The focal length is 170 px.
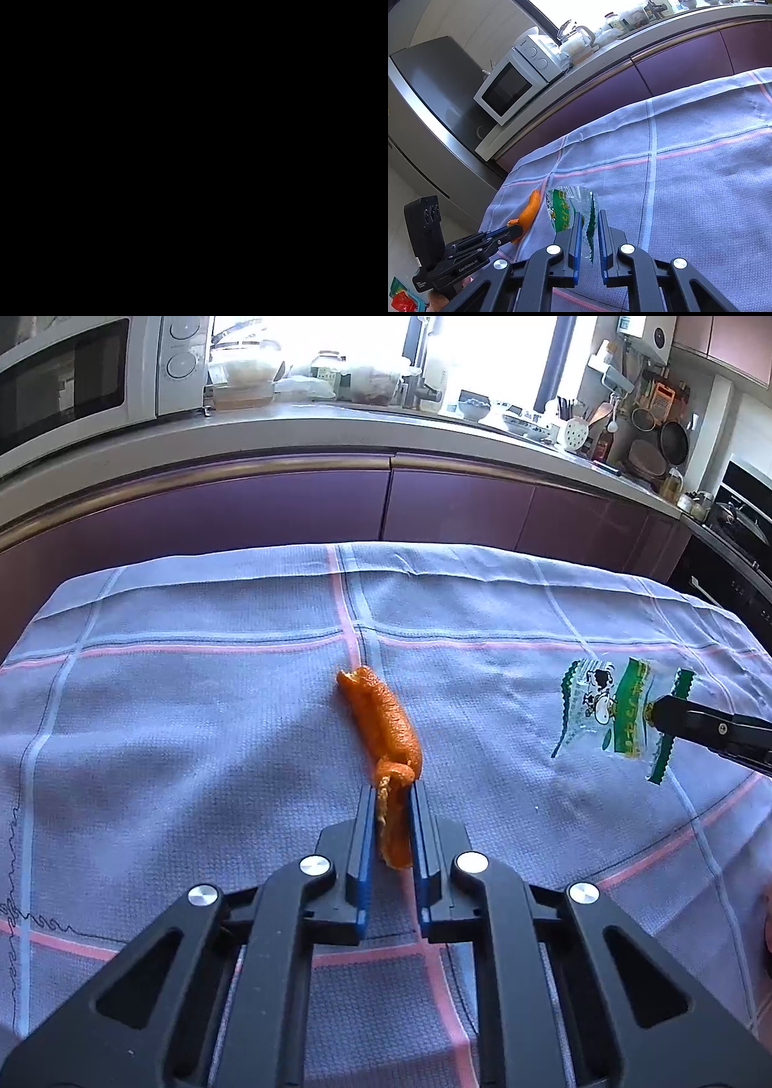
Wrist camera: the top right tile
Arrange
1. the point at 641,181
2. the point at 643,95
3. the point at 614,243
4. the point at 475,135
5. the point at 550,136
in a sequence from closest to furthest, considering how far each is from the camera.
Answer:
the point at 614,243, the point at 641,181, the point at 643,95, the point at 550,136, the point at 475,135

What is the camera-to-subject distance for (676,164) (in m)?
0.142

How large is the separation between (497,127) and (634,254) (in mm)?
970

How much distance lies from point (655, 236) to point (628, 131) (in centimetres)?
14.7

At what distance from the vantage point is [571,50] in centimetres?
68.8

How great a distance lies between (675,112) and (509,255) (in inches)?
11.78

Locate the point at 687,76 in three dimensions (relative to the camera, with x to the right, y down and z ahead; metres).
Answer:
(0.329, -0.263, 0.420)

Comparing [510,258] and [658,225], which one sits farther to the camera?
[510,258]

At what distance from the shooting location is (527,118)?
1.968ft

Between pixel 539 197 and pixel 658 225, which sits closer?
pixel 658 225

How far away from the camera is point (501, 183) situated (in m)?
0.792

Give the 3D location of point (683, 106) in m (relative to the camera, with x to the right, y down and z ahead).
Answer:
(0.126, -0.064, 0.177)

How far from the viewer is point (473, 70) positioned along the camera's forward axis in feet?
3.002

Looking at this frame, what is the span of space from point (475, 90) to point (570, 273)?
115.3 centimetres

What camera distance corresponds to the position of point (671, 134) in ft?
0.560

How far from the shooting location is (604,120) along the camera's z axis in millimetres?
271

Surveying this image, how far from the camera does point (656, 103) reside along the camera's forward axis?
21.0 centimetres

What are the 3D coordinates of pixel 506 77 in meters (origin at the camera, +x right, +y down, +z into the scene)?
(-0.340, -0.374, 0.689)

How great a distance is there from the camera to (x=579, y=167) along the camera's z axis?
24.4cm

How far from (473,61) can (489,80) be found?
527mm

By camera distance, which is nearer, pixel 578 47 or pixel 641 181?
pixel 641 181

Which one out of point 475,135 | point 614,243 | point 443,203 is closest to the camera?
point 614,243

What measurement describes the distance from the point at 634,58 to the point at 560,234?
0.506 meters
